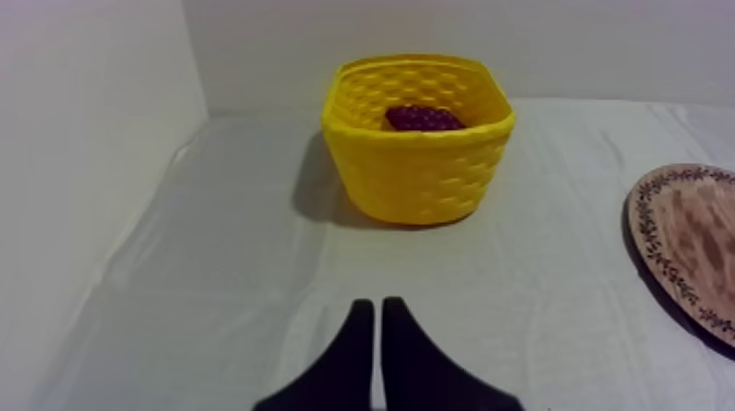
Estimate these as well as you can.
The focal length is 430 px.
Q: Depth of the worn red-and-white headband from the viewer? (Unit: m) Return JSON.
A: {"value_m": null}
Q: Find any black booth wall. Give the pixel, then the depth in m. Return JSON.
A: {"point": null, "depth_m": null}
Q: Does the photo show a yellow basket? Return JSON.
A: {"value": true}
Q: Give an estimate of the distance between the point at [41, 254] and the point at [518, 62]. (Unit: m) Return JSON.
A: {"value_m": 0.723}
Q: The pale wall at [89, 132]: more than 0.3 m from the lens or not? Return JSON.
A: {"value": true}
